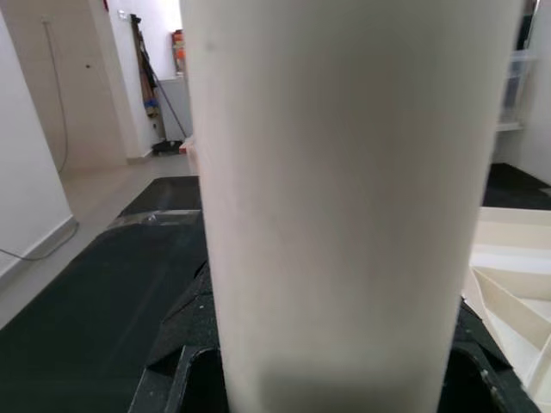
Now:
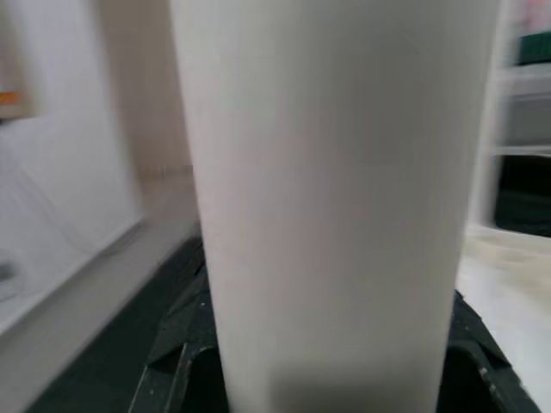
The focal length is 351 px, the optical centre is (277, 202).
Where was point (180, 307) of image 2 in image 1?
on the gripper
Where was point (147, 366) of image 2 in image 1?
on the gripper
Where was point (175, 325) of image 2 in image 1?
on the gripper
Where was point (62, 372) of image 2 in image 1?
out of view
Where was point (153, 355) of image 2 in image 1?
on the gripper
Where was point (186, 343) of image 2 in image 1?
on the gripper
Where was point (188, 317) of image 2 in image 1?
on the gripper
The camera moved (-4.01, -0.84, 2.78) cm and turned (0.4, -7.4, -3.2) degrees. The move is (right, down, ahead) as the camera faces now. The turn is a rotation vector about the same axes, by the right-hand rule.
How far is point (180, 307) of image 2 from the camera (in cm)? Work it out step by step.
Same point in image 1: it moves with the camera, so can't triangulate
Depth ≈ 6.7 cm
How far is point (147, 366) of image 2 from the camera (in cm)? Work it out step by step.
Same point in image 1: it moves with the camera, so can't triangulate
Depth ≈ 5.7 cm
